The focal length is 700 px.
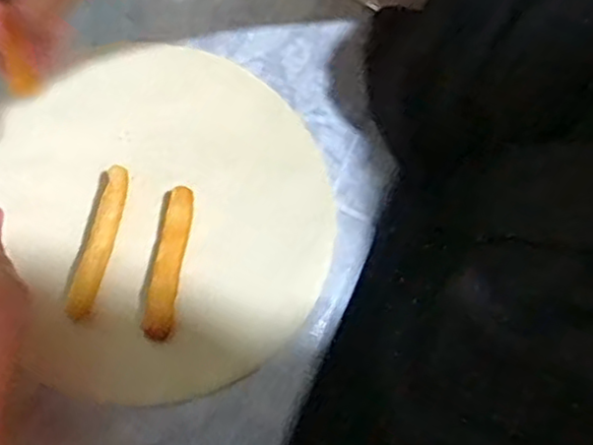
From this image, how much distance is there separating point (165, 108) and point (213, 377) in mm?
139

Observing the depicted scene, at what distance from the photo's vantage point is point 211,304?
330 millimetres

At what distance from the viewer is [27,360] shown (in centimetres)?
29.4

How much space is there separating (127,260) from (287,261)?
0.252 feet

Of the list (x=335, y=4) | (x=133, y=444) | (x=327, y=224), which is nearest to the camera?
(x=133, y=444)

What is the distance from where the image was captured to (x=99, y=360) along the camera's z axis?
1.009 ft

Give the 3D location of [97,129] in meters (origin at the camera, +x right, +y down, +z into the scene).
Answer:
(-0.103, -0.048, 0.346)

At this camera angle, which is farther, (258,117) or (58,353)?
(258,117)

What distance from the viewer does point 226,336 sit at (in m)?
0.326

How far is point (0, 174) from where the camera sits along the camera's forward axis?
1.081 feet

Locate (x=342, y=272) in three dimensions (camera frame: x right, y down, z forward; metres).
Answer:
(0.019, 0.024, 0.346)

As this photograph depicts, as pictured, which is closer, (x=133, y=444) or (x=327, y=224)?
(x=133, y=444)

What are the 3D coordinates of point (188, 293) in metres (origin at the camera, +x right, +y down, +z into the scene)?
(-0.053, 0.034, 0.330)

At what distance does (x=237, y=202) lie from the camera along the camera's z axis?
1.144 feet

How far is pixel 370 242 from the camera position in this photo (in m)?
0.357

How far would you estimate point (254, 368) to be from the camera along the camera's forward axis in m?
0.324

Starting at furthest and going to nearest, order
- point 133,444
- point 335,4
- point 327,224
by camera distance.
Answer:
point 335,4
point 327,224
point 133,444

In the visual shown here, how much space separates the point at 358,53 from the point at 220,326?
0.161 metres

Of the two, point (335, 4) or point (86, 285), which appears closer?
point (86, 285)

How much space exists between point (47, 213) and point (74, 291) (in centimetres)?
4.6

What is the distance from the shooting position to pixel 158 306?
0.314 m

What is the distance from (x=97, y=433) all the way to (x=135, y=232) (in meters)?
0.096

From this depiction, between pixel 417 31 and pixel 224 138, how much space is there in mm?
109
